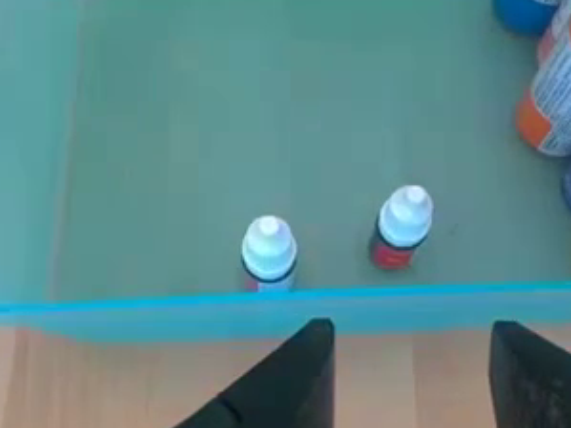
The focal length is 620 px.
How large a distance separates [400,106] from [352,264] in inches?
3.02

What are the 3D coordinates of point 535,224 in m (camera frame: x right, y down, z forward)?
(0.102, 0.004, 0.243)

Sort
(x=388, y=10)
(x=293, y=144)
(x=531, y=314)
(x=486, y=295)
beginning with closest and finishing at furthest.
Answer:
(x=486, y=295) → (x=531, y=314) → (x=293, y=144) → (x=388, y=10)

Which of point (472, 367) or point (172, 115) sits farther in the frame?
point (172, 115)

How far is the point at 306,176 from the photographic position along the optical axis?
0.825 ft

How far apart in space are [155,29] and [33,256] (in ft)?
0.368

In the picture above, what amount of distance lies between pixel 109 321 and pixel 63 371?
49 mm

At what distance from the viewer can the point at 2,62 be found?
0.217 meters

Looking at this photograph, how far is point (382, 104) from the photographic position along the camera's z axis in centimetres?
26.7

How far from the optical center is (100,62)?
0.896ft

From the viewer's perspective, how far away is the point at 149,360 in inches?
8.67

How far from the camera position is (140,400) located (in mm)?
214

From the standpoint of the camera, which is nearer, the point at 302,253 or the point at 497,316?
the point at 497,316

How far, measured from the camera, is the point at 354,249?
23.8cm

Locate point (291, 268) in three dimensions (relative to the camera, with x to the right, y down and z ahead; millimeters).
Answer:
(2, 18, 206)

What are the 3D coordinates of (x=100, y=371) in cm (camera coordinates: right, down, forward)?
(-6.4, 5.5, 21.8)

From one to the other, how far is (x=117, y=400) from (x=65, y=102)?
123 millimetres

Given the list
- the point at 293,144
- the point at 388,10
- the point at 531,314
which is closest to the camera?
the point at 531,314

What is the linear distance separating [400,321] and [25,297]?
0.132 metres

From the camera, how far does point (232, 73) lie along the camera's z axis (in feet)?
0.892

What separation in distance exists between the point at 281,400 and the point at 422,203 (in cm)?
13.7

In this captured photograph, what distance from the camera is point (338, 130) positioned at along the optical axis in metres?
0.261

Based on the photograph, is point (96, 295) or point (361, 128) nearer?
point (96, 295)
